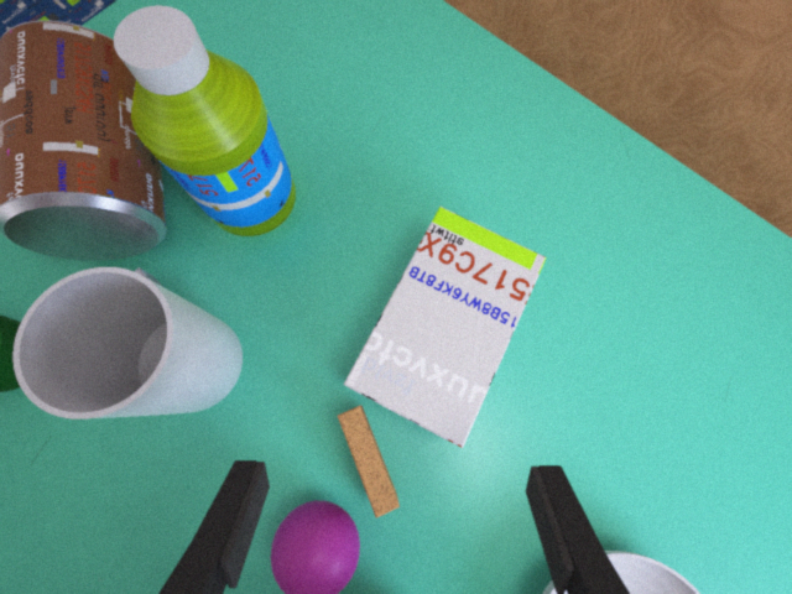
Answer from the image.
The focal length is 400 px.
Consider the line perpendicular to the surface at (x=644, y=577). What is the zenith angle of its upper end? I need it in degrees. 34
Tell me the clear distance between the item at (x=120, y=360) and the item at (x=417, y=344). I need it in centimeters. 6.5
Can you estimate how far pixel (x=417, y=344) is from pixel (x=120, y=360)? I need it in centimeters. 15.8
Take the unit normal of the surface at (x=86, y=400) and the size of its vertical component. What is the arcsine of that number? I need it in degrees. 0
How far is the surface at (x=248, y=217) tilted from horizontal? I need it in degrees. 90
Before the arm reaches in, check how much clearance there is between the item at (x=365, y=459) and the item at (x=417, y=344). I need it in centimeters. 0.5
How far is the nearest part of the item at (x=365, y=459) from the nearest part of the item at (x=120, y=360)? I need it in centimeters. 6.5
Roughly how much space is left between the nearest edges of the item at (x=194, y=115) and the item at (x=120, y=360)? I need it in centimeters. 5.4
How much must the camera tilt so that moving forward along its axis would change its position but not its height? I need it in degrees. 75
